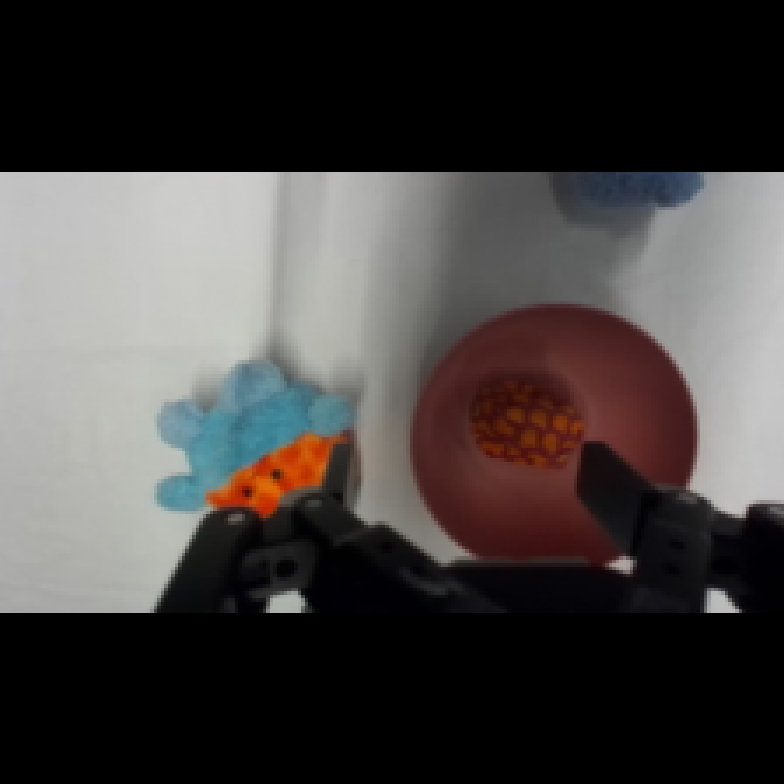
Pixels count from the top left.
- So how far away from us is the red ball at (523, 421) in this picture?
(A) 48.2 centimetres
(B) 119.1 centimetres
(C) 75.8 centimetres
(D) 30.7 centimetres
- D
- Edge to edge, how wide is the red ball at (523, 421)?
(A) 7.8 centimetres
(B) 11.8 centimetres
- A
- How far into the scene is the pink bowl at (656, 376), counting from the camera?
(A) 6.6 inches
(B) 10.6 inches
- B
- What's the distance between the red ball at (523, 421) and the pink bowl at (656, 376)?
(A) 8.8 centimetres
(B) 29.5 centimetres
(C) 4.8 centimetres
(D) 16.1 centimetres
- A
